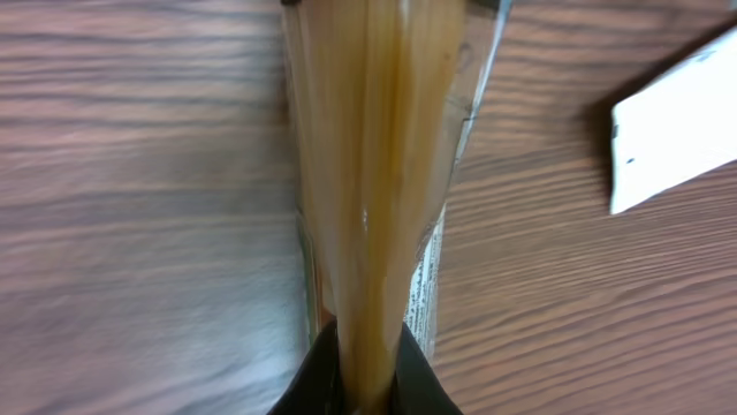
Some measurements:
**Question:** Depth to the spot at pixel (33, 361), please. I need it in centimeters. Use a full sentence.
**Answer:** The distance from the camera to the spot at pixel (33, 361) comes out to 16.4 centimetres.

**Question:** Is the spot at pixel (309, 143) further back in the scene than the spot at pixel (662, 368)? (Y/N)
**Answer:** N.

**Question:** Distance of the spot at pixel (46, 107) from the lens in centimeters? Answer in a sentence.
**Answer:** The estimated depth of the spot at pixel (46, 107) from the camera is 14.6 centimetres.

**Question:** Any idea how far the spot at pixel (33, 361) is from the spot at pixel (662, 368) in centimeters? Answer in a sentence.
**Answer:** The segment joining the spot at pixel (33, 361) and the spot at pixel (662, 368) has a length of 36.1 centimetres.

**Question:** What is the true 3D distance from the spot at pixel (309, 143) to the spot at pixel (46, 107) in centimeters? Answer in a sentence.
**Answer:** Taking depth into account, the spot at pixel (309, 143) and the spot at pixel (46, 107) are 10.4 centimetres apart.

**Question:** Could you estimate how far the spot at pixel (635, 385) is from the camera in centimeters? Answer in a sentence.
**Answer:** The picture puts the spot at pixel (635, 385) at a depth of 24.8 centimetres.

